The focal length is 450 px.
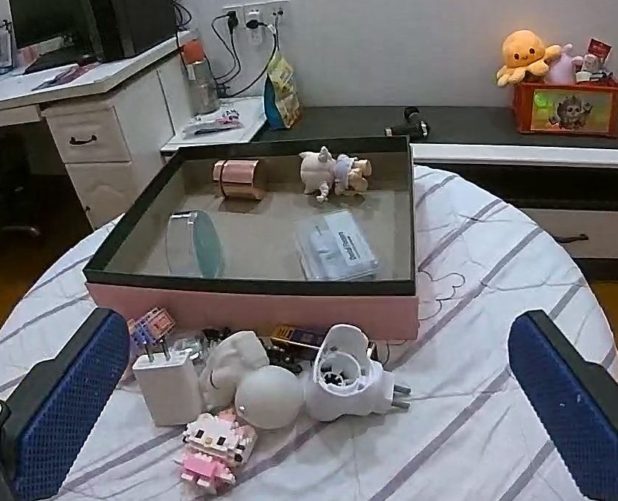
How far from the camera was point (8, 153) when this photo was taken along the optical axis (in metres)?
1.668

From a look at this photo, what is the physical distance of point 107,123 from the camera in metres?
1.180

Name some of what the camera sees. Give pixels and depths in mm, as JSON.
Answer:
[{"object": "copper tin", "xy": [241, 181], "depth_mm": 501}]

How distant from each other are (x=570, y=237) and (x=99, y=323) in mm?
1348

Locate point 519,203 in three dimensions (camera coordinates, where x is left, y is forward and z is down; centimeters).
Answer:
(-57.9, 115.1, -11.5)

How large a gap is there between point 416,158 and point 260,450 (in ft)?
3.343

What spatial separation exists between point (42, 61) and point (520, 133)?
184.5 cm

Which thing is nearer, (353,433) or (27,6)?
(353,433)

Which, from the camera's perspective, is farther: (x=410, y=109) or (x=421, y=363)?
(x=410, y=109)

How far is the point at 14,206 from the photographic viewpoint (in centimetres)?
179.0

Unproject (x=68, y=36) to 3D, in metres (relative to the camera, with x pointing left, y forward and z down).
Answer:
(0.992, 1.504, -0.834)

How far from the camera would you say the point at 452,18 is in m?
1.238

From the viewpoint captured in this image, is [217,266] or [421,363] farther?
[217,266]

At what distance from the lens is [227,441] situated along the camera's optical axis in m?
0.269

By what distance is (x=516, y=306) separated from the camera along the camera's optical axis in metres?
0.342

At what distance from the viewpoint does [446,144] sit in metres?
1.205

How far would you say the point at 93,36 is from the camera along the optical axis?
1.220 metres

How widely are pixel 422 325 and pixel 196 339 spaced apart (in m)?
0.182
